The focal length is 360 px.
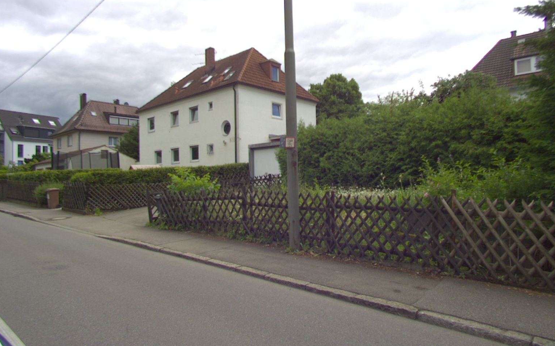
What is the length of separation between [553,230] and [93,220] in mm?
13163

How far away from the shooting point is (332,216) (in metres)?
7.63

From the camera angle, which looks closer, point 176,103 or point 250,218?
point 250,218

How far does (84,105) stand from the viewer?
46.9 m

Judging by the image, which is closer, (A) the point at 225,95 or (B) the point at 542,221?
(B) the point at 542,221

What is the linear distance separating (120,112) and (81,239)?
4431 centimetres

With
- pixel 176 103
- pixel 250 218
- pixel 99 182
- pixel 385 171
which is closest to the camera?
pixel 250 218

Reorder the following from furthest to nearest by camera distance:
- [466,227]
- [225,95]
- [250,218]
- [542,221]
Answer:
[225,95] → [250,218] → [466,227] → [542,221]

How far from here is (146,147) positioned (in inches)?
1238

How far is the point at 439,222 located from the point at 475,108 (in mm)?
4091

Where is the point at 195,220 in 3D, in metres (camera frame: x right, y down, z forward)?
(-2.03, 1.15, 9.02)

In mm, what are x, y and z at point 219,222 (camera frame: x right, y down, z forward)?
(-1338, 1110, 8443)

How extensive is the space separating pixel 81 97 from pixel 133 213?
39.9m

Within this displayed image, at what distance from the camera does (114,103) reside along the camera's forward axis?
1970 inches

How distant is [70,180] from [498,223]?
19.7m

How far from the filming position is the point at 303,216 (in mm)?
6720

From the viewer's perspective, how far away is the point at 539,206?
17.0 ft

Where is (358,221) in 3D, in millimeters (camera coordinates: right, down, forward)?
(1540, 896, 6875)

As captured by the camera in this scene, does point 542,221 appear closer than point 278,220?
Yes

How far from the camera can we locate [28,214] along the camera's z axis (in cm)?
1495

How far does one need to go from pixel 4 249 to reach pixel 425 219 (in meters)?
8.31

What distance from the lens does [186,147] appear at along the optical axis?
27364mm

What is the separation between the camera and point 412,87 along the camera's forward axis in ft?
57.1
